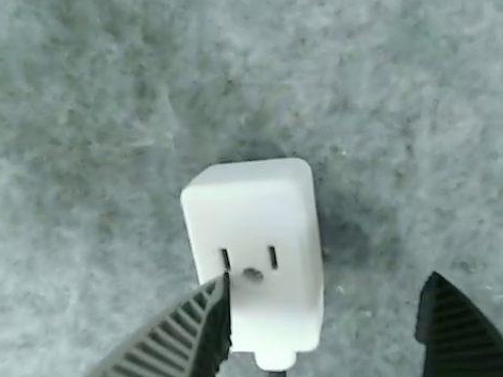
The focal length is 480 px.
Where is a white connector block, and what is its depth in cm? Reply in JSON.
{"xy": [248, 210], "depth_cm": 11.8}
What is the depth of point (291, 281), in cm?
12.6
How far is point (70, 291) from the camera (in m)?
0.15
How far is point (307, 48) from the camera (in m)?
0.11
